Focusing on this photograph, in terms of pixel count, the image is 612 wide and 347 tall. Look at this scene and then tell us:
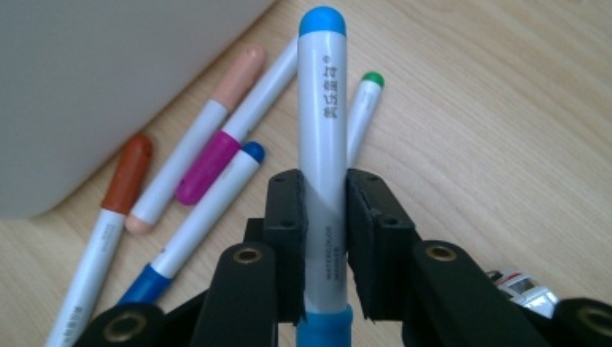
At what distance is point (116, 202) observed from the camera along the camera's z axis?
0.188m

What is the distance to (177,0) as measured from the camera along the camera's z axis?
153 mm

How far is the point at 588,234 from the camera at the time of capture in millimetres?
204

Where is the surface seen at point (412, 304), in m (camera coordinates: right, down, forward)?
(0.022, 0.027, 0.071)

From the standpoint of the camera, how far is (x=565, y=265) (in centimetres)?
20.0

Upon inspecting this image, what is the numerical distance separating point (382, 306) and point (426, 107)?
0.172 metres

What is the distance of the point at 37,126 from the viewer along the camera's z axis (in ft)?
0.462

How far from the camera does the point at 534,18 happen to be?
9.31 inches

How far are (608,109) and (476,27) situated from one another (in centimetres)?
9.5

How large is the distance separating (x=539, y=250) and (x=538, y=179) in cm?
4.2

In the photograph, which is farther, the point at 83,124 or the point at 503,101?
the point at 503,101

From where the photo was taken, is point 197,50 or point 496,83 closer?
point 197,50

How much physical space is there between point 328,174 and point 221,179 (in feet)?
0.370

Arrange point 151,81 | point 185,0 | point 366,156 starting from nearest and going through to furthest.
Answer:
point 185,0, point 151,81, point 366,156

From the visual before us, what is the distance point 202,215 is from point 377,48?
0.504 ft

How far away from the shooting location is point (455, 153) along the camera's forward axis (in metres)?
0.214

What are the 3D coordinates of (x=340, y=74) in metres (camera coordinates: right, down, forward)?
(0.010, -0.028, 0.098)

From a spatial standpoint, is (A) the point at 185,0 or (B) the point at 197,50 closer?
(A) the point at 185,0

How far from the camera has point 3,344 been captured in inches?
7.23

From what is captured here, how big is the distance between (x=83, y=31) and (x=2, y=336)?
0.580 feet

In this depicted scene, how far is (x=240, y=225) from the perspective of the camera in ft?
0.659

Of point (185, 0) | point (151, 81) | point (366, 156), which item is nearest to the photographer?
point (185, 0)

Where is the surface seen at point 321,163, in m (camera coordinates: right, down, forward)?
(0.004, -0.003, 0.096)
